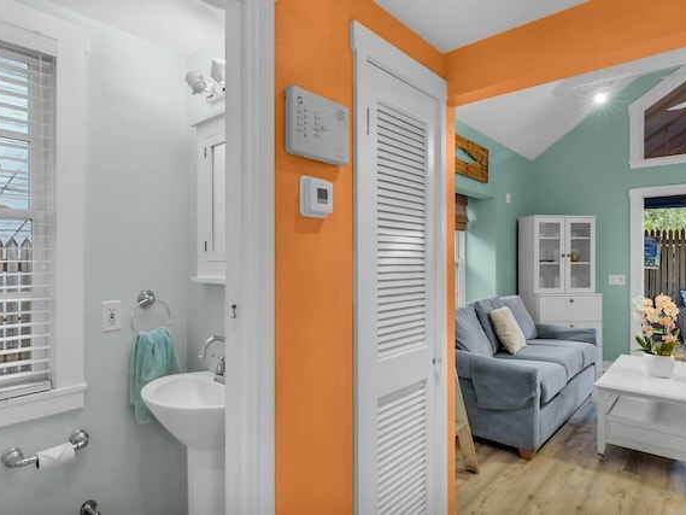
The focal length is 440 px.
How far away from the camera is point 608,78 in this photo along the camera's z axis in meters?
3.88

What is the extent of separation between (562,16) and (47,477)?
8.70 ft

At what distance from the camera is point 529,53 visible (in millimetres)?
1746

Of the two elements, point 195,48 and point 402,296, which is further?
point 195,48

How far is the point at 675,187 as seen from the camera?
4.85 metres

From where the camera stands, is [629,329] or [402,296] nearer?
[402,296]

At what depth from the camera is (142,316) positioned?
79.4 inches

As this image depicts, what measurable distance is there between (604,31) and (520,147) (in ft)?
12.5

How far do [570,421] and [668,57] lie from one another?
117 inches

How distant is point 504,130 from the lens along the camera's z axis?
4580 mm

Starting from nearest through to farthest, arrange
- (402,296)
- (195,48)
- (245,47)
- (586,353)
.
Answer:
(245,47)
(402,296)
(195,48)
(586,353)

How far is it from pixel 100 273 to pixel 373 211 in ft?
3.94

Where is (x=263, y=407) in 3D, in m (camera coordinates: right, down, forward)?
(-0.22, 0.41, 1.21)

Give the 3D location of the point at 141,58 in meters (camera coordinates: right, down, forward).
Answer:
(-0.91, -0.90, 1.99)

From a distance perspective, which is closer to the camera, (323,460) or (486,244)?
(323,460)

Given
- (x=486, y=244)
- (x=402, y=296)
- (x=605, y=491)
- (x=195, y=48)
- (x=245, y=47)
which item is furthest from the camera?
(x=486, y=244)

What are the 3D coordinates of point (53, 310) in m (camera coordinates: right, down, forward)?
(-1.15, 0.21, 1.73)

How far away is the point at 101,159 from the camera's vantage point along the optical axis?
187 centimetres

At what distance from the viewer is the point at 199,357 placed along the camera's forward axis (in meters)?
2.06

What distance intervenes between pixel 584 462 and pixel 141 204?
312 centimetres

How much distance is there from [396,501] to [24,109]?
6.81ft

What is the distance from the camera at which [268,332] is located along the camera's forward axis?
1.22m

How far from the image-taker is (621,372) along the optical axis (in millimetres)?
3297
